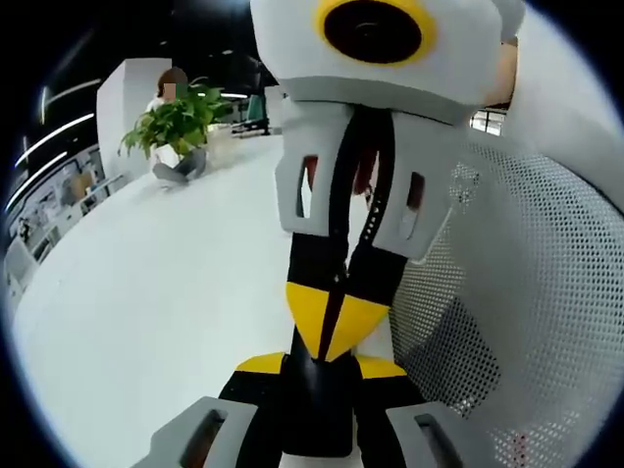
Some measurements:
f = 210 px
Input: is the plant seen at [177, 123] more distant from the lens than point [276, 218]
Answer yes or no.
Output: Yes
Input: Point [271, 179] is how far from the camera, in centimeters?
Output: 43.9 centimeters
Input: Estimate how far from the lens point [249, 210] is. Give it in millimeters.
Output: 311 millimeters
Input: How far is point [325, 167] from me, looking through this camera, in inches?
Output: 3.1 inches
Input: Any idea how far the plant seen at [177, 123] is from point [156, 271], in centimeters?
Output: 48.4 centimeters
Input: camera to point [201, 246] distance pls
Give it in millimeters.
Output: 233 millimeters
